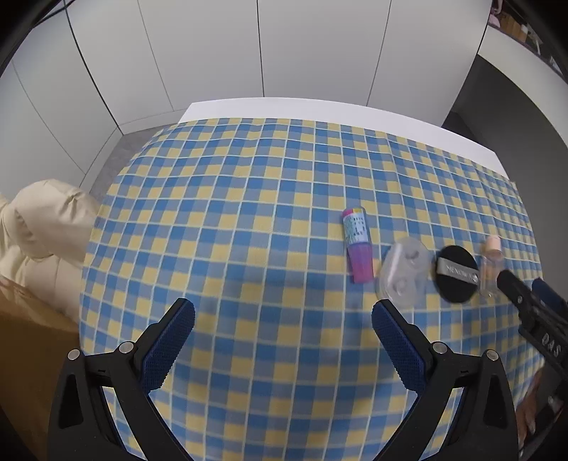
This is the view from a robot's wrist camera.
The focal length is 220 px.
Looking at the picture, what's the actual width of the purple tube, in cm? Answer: Approx. 1.9 cm
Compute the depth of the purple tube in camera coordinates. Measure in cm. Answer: Approx. 15.2 cm
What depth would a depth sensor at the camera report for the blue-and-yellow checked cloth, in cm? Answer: Approx. 17.1 cm
